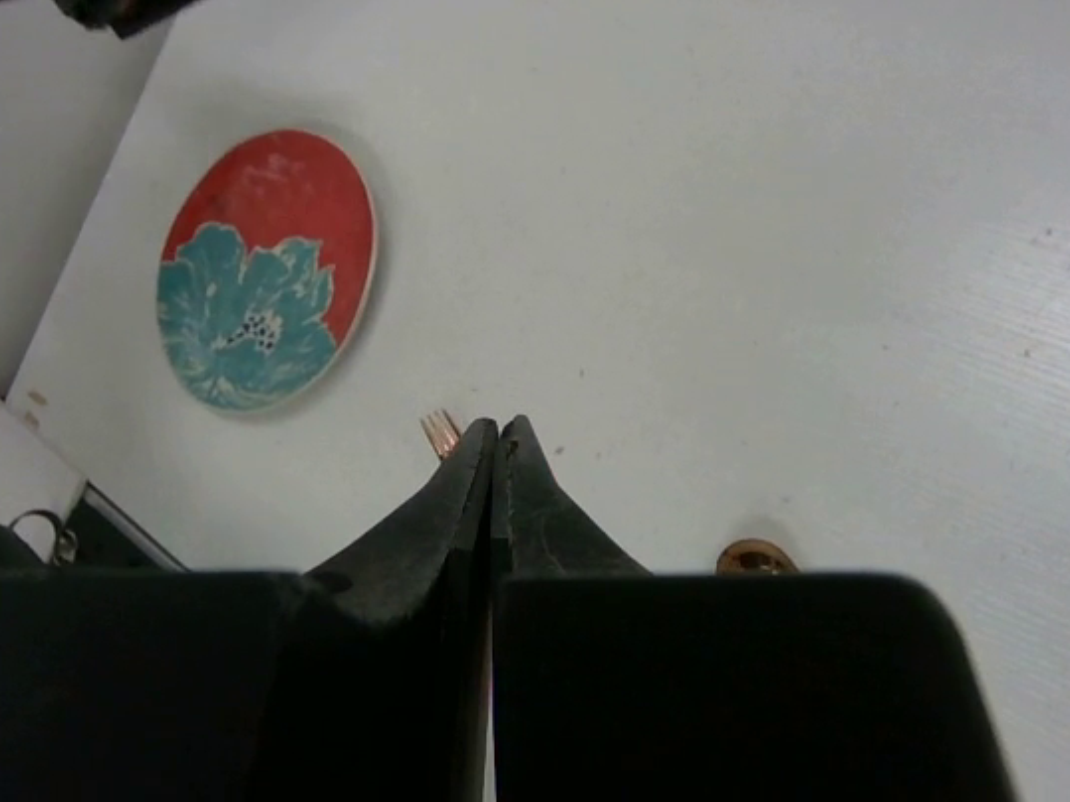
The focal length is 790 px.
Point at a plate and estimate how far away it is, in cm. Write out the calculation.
Position in the image: (268, 261)
Edges: (220, 408), (311, 135)
Size in pixels = sqrt((311 - 220)^2 + (408 - 135)^2) = 288 px
Actual size: about 20.7 cm
Depth = focal length * actual size / size in pixels = 790 * 20.7 / 288 = 56.8 cm
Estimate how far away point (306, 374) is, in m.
0.530
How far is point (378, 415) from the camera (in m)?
0.519
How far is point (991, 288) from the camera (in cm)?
36.9
